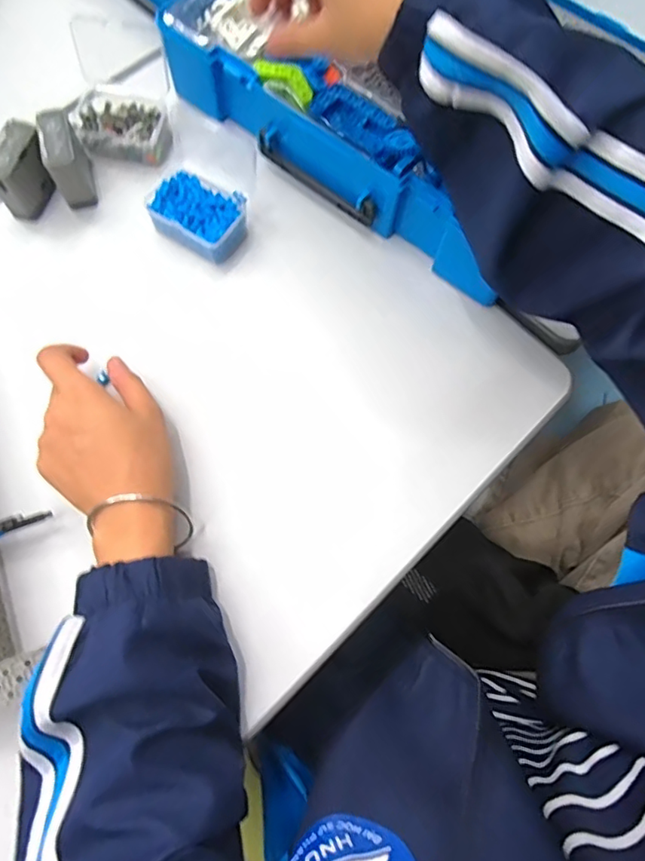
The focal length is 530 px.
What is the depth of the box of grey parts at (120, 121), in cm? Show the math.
Opposite edges: (69, 113), (172, 144)
True span ≈ 9.4 cm
Span in the image = √((172 - 69)² + (144 - 113)²) = 108 px
Distance = focal length × true span / span in the image = 530 × 9.4 / 108 = 46.1 cm
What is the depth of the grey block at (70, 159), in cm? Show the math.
Opposite edges: (41, 111), (90, 207)
True span ≈ 8.9 cm
Span in the image = √((90 - 41)² + (207 - 111)²) = 108 px
Distance = focal length × true span / span in the image = 530 × 8.9 / 108 = 43.7 cm
